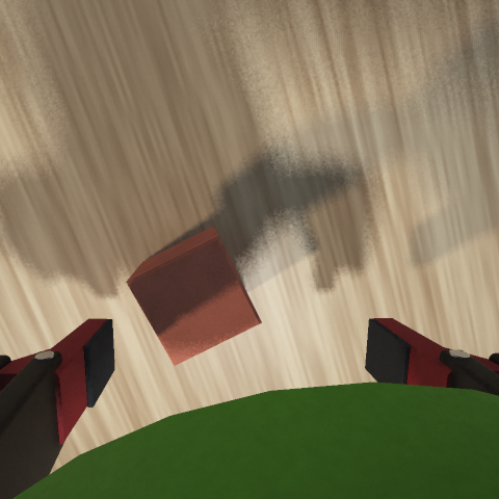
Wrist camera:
Needed: the hand-frame displacement taking the fingertips to the block at (192, 296). Answer in cm. Roughly is fine.
left by 2 centimetres, up by 2 centimetres, forward by 1 centimetre
Lateral offset, tool tip to pixel (430, 150)?
A. left by 10 centimetres
B. right by 10 centimetres
B. right by 10 centimetres
how far do the fingers have to go forward to get to pixel (430, 150)
A. 5 centimetres
B. 9 centimetres
A. 5 centimetres
